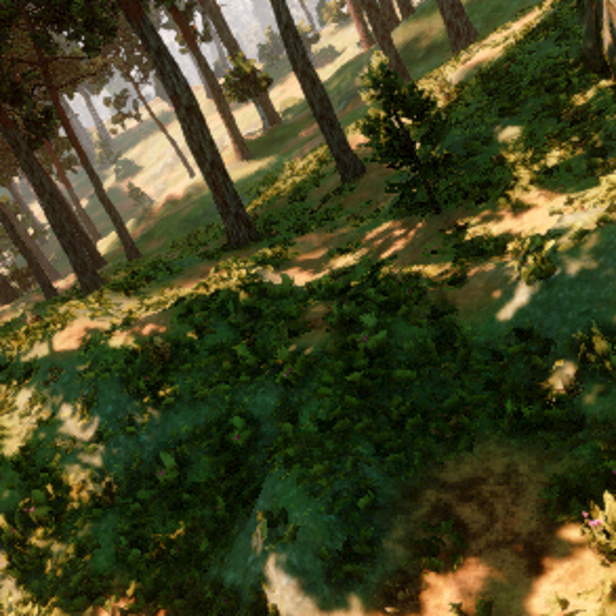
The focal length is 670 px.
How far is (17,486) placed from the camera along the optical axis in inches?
512

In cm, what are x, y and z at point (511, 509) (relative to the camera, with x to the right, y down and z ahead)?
(238, 243, 823)

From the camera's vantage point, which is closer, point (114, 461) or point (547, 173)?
point (114, 461)

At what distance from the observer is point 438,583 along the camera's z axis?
782 cm

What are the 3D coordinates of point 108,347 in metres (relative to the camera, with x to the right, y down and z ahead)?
(-4.52, 0.92, 14.60)

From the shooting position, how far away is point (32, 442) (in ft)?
45.2

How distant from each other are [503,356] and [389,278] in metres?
3.25

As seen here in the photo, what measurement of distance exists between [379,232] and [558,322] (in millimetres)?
7686

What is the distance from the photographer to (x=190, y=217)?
40.2 m

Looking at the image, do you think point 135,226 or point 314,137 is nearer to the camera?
point 314,137

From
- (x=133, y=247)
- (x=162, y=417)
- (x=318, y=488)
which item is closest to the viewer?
(x=318, y=488)

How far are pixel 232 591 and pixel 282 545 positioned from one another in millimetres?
1172

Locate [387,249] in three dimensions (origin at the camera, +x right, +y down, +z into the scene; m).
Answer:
(1.70, -1.28, 15.53)

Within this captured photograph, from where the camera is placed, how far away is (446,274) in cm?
1268

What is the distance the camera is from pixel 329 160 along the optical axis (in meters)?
27.4

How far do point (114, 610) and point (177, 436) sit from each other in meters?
3.35

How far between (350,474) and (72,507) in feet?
20.3

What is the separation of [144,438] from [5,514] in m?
3.15

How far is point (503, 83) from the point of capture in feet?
66.8

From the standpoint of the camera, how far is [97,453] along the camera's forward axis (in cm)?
1304

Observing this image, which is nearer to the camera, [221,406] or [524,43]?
[221,406]

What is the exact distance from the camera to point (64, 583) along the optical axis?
11.1 m

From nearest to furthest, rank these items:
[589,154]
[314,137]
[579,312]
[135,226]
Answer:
[579,312] → [589,154] → [314,137] → [135,226]
